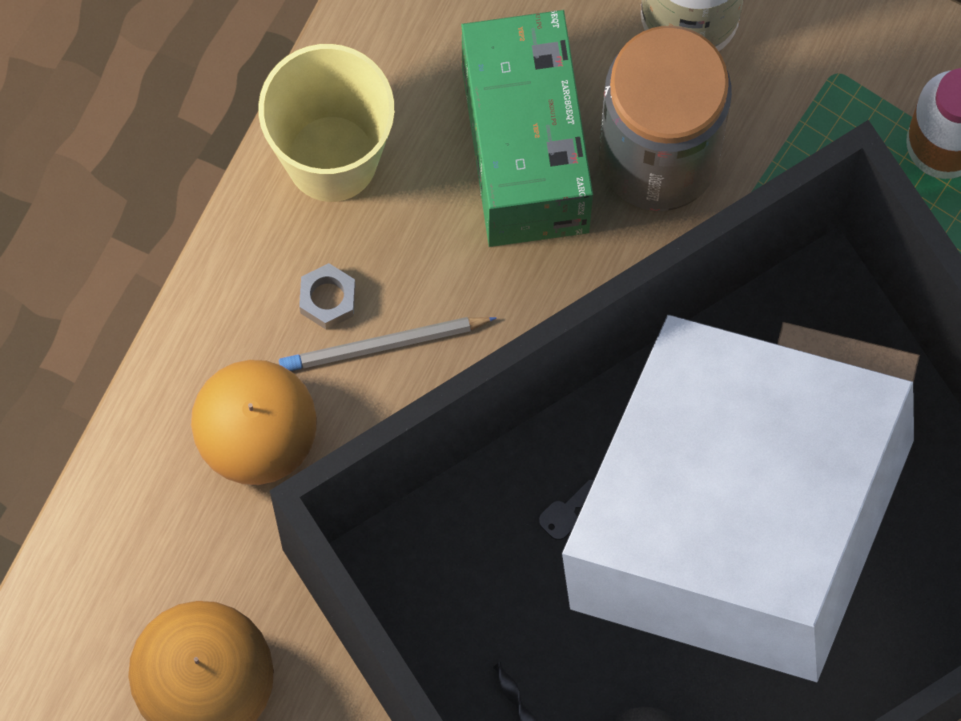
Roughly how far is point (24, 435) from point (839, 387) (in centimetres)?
114.7

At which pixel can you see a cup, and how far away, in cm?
[327, 118], 264.6 cm

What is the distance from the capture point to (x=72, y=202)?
348.3 cm

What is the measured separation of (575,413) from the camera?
102.47 inches

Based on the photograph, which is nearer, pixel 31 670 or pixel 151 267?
pixel 31 670

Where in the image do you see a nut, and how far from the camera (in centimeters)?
(321, 279), 261.3 centimeters

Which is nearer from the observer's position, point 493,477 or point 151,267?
point 493,477

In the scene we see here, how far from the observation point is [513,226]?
2.59 m

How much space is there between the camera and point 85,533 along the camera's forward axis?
8.495 feet

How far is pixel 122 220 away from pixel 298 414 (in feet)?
3.15

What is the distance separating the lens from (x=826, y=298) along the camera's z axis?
262.0 centimetres

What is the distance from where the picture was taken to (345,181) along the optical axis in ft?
8.44

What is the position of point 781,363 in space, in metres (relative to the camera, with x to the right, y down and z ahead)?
(0.169, 0.002, 2.451)

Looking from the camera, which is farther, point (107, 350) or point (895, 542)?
point (107, 350)

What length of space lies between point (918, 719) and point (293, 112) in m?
0.54

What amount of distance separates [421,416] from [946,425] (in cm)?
35.5

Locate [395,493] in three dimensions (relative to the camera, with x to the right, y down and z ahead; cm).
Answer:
(-5.0, 7.8, 256.5)

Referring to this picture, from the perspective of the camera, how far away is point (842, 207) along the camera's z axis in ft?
8.49

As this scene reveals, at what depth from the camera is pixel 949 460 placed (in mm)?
2596
